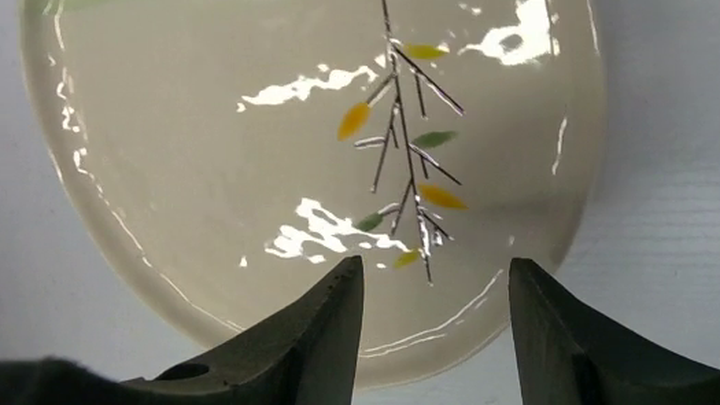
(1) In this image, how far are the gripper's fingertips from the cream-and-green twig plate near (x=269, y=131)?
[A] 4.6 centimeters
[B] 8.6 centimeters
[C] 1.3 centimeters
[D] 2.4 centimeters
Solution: [B]
